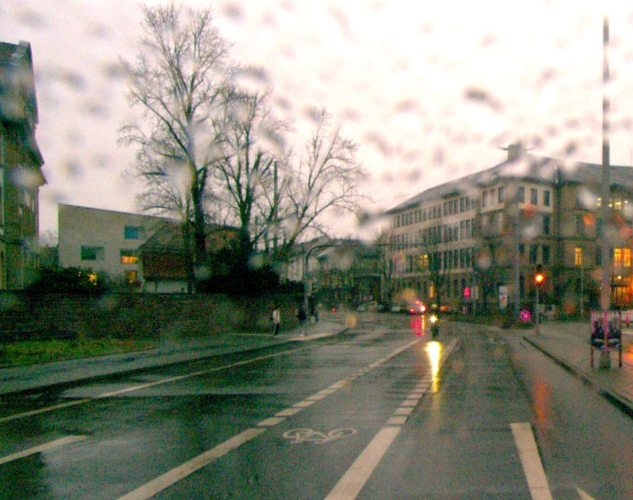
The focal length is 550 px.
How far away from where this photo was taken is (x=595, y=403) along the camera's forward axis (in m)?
8.06

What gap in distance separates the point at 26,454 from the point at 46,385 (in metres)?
6.77

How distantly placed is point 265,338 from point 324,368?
48.4ft

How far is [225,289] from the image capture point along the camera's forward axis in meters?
34.8

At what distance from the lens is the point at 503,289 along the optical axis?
65.6 meters

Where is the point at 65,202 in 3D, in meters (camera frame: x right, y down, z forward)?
(-31.57, -5.83, 89.39)

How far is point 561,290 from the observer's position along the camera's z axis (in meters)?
68.3

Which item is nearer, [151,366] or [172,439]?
[172,439]

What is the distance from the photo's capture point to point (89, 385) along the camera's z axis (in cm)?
1442

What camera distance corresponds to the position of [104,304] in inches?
1168

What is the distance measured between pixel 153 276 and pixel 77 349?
48161 mm

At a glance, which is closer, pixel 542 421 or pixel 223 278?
pixel 542 421

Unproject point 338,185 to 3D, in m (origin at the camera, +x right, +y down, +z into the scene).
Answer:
(1.97, -4.16, 38.03)

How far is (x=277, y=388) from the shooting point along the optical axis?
12.5 metres

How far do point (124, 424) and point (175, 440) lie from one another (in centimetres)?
186

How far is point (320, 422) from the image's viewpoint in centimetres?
841

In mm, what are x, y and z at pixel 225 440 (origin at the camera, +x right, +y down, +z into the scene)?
(-1094, 2530, 7757)

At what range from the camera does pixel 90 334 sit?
2924 cm

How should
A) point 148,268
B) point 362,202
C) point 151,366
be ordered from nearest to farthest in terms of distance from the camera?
point 151,366 < point 362,202 < point 148,268

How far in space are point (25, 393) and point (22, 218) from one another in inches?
1712

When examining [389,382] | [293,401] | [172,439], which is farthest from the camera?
[389,382]

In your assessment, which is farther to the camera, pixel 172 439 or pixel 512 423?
pixel 172 439

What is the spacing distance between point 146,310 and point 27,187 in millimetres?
30638
